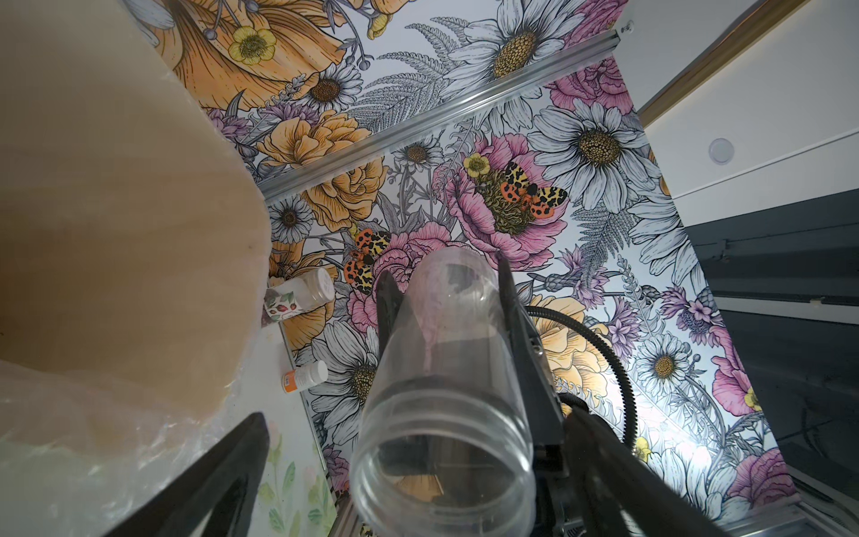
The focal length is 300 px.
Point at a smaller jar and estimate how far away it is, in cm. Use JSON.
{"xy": [302, 293], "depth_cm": 56.5}
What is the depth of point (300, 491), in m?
0.563
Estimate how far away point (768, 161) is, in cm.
153.4
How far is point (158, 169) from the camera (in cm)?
22.3
